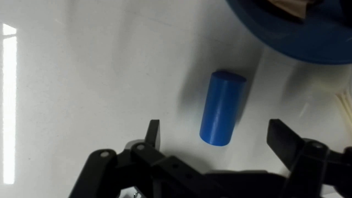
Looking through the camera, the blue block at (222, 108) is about 16.1 cm away.
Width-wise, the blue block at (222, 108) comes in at 2.9 cm.
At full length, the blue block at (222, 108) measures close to 6.4 cm.
